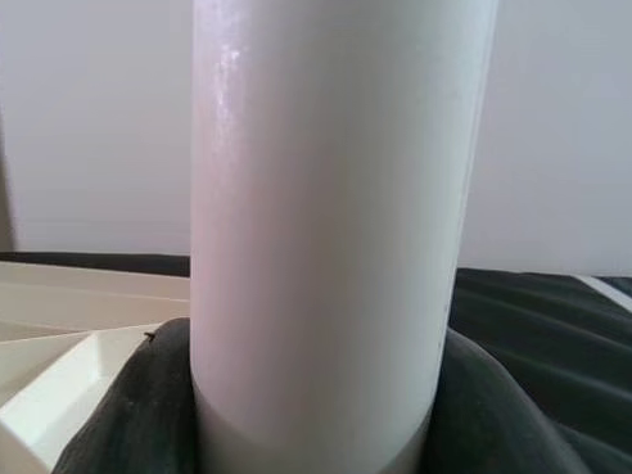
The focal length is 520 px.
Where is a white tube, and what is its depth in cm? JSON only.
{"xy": [338, 99], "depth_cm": 5.5}
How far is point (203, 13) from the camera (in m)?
0.060
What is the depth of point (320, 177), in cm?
5.7
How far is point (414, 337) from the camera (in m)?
0.062
